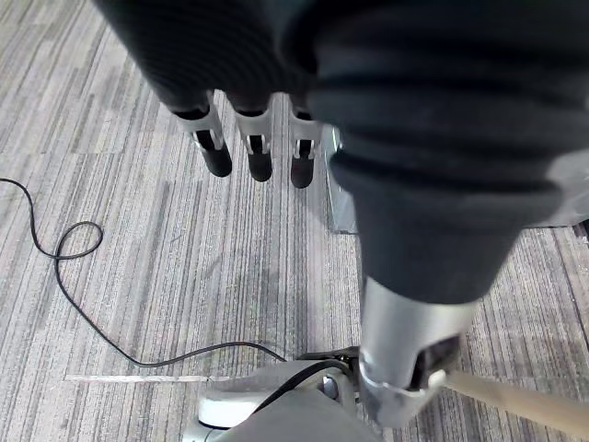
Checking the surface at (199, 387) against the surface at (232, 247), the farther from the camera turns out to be the surface at (232, 247).
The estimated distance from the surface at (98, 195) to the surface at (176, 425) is 0.476 m.
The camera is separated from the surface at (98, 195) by 0.597 m.
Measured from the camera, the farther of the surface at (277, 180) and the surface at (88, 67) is the surface at (88, 67).
